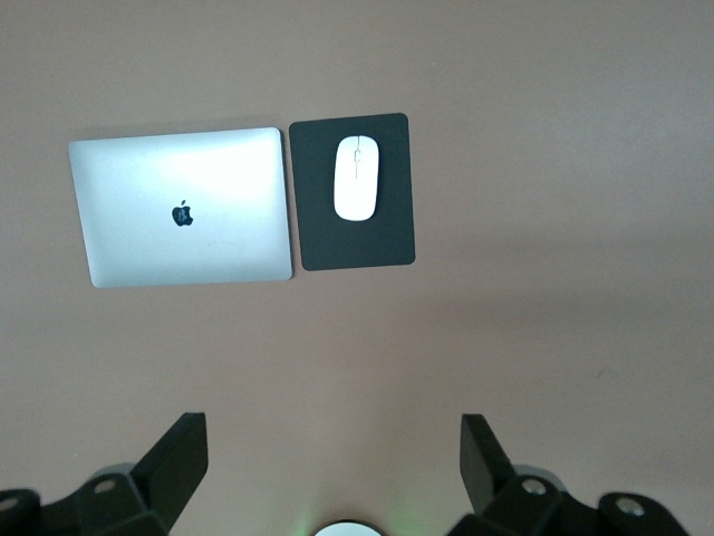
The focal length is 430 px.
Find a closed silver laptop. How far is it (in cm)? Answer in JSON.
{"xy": [180, 206], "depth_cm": 61.2}
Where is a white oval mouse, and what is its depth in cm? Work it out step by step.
Position in the image: (358, 176)
Edges: (354, 220), (358, 135)
Size in pixels = sqrt((358 - 354)^2 + (220 - 135)^2) = 85 px
Real size: about 11.4 cm
Distance from the camera = focal length * real size / size in pixels = 430 * 11.4 / 85 = 57.7 cm
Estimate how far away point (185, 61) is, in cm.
58.2
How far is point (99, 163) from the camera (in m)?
0.608
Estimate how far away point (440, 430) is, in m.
0.672
